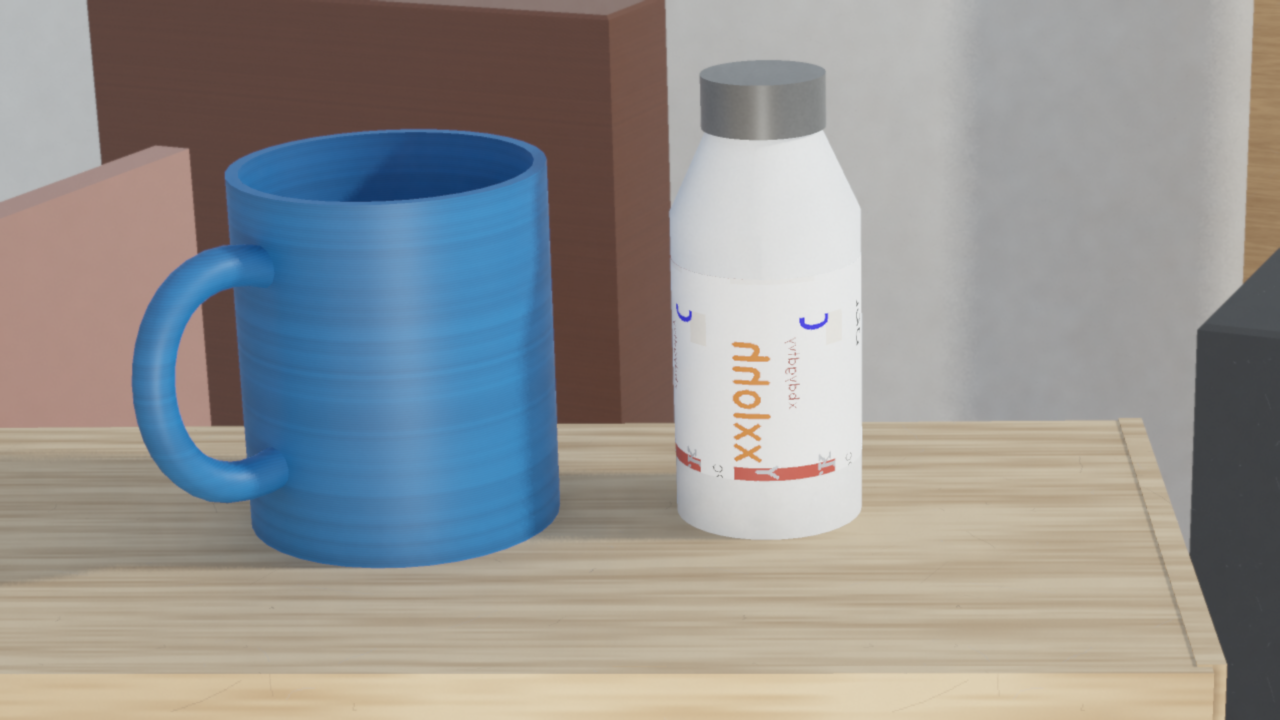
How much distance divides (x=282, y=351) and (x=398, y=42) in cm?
206.6

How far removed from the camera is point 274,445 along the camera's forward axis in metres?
0.653

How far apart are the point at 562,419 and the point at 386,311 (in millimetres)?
2090

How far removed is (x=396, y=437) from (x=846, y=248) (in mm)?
115

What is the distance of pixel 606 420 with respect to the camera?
269.6 centimetres

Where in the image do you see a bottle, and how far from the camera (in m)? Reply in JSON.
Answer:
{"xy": [766, 312], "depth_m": 0.643}

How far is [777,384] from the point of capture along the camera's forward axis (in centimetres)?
64.9

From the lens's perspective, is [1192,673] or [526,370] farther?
[526,370]

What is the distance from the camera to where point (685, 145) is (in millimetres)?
3458

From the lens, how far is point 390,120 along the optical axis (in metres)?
2.710

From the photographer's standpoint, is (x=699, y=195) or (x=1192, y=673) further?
(x=699, y=195)

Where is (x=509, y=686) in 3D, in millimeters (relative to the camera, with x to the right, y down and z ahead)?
(-28, 71, 591)

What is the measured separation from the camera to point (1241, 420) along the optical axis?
6.441 ft

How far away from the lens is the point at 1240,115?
3282mm

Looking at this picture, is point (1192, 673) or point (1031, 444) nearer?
point (1192, 673)

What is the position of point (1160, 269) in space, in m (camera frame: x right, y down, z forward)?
(0.640, -0.111, 3.362)

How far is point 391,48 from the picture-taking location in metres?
2.685

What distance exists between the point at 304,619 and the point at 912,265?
2.850 m
